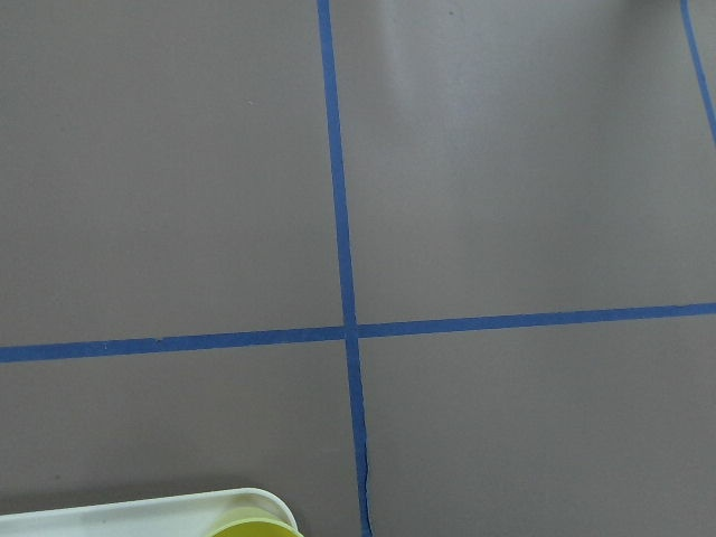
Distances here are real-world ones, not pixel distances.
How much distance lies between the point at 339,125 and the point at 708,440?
0.41 m

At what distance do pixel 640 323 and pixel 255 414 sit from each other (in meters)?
0.33

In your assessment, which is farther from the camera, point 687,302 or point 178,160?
point 687,302

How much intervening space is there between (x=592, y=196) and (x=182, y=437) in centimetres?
39.1

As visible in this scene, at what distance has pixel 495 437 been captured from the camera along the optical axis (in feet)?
1.30

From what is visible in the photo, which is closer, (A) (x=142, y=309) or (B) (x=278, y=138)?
(A) (x=142, y=309)

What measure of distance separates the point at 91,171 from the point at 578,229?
0.39m

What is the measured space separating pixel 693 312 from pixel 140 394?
463mm

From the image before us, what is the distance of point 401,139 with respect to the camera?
0.43 metres

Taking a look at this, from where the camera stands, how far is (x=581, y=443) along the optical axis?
0.41 metres

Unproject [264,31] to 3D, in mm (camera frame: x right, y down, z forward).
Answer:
(-77, -195, 423)

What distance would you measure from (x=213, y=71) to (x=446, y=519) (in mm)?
379

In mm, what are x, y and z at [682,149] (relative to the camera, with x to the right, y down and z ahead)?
(317, -119, 506)

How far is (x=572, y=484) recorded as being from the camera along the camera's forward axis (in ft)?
1.32

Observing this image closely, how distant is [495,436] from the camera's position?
396 mm

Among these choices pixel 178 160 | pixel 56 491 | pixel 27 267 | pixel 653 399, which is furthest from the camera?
pixel 653 399

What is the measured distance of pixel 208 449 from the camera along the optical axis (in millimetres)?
346

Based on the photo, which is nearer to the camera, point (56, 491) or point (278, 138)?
point (56, 491)

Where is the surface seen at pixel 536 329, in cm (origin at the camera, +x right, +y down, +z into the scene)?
(14.5, 4.7, 42.4)

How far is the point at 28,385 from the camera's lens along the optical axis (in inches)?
12.92

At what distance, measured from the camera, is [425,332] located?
15.77 inches

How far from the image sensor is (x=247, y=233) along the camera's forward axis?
15.11 inches

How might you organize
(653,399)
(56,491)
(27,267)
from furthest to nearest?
(653,399) → (27,267) → (56,491)
